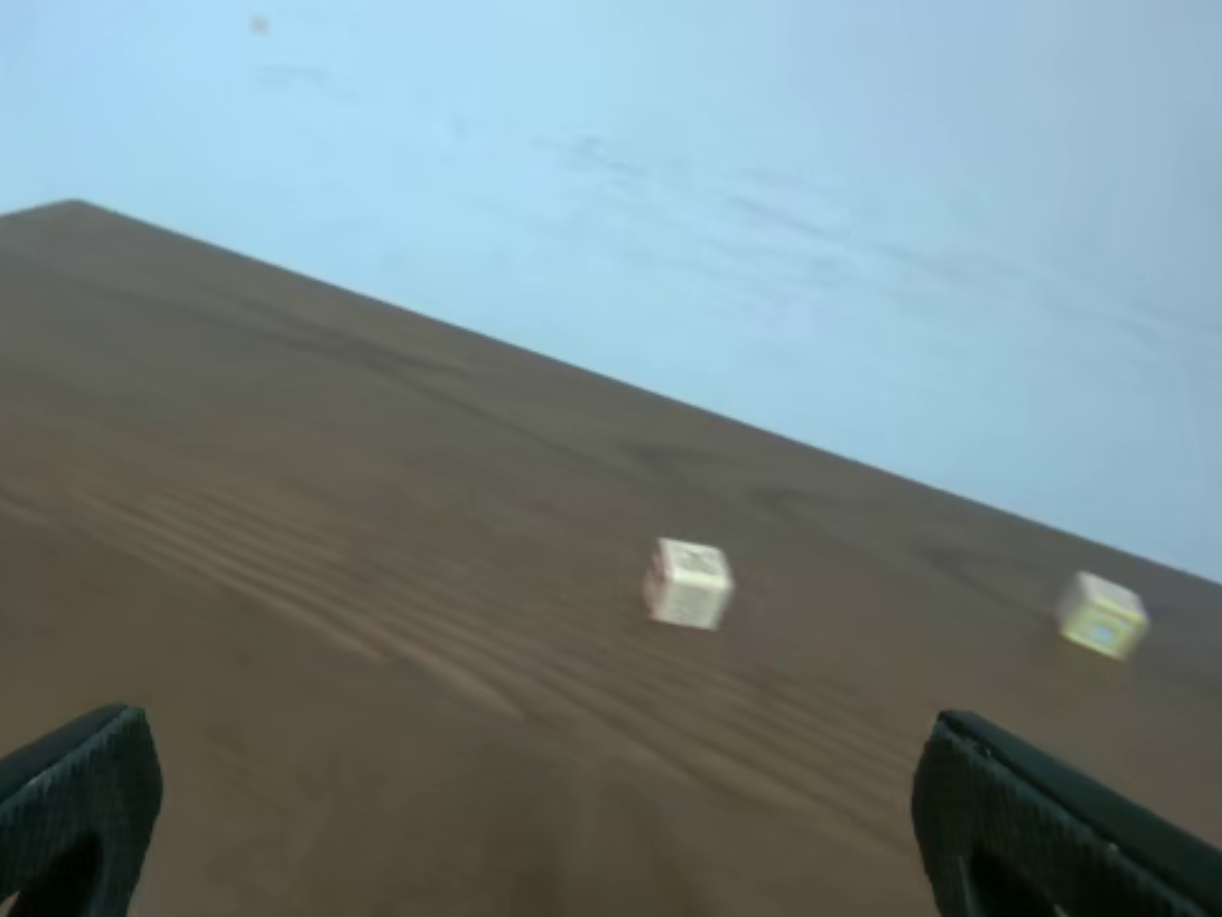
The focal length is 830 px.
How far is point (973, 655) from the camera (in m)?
0.437
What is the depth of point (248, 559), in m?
0.373
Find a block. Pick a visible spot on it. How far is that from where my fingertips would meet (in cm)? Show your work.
Where the fingertips would meet: at (522, 752), depth ≈ 9.5 cm
Block: at (686, 584), depth ≈ 38.7 cm
Forward = object depth − fingertip depth = 38.7 − 9.5 = 29.2 cm
Right of the fingertips ≈ 7.4 cm
Down from the fingertips ≈ 2.4 cm
Straight-line distance = √(forward² + right² + down²) = √(29.2² + 7.4² + 2.4²) = 30.2 cm
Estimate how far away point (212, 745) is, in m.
0.289
